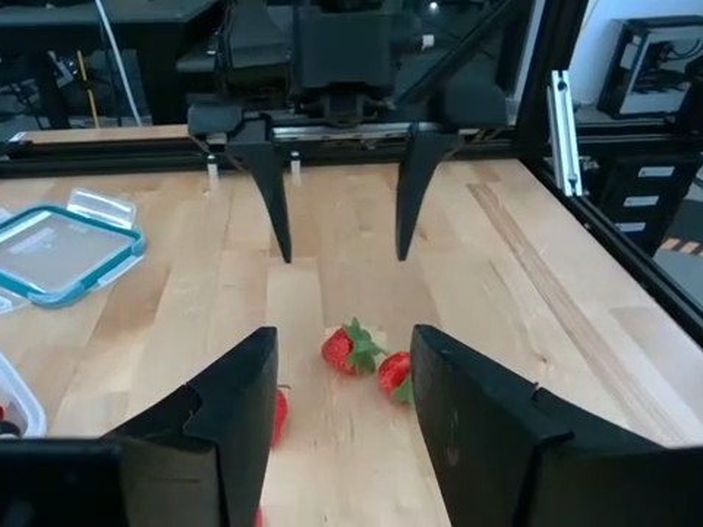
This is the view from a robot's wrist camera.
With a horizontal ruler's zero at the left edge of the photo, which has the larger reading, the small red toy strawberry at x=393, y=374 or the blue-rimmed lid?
the small red toy strawberry

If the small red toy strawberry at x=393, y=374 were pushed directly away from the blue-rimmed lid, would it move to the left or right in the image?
right

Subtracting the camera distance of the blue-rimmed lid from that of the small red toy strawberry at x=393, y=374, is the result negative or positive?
negative

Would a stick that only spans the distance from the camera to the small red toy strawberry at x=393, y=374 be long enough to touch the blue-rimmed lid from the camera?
no

